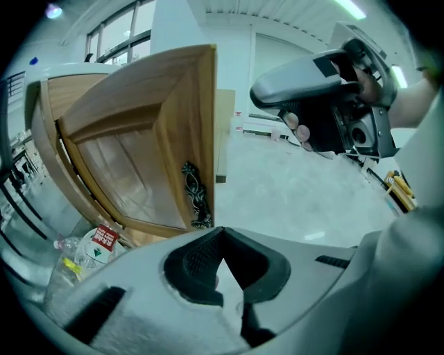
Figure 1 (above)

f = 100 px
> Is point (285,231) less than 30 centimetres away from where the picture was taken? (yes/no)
no
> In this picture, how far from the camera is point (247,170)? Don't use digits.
one hundred seventeen centimetres
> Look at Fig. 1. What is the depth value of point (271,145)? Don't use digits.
one hundred ninety centimetres
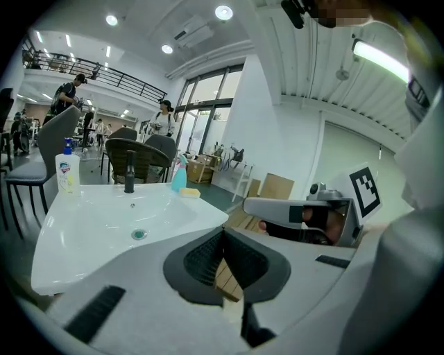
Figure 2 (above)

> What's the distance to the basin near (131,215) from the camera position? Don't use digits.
thirty-two centimetres
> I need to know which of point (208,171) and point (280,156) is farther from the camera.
point (208,171)
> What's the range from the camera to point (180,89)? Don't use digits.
four hundred seventeen centimetres
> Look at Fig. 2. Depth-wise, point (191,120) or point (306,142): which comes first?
point (306,142)
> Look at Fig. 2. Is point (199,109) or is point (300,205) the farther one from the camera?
point (199,109)
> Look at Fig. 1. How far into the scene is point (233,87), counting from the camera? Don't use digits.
one hundred eighty-seven centimetres
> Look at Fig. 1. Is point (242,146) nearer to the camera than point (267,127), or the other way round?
point (242,146)
